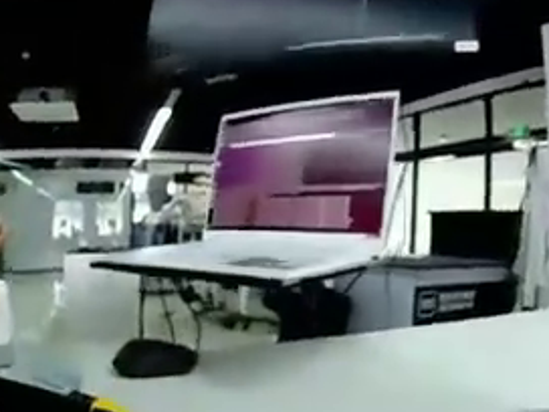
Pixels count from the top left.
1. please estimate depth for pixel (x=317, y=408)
35.4 cm
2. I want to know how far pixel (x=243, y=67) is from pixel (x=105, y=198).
591.8 cm
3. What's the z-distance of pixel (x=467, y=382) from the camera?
40.0 cm
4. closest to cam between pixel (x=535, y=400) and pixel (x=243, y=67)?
Pixel (x=535, y=400)
